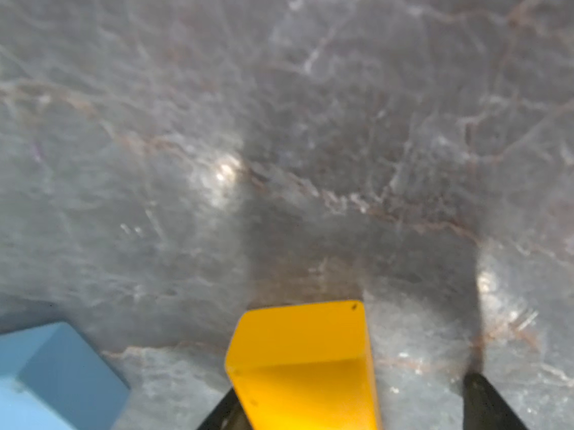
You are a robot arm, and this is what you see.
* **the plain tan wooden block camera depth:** Not visible.
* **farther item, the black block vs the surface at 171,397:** Not visible.
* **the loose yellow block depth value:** 7.6 centimetres.
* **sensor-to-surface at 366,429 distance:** 7.8 centimetres.
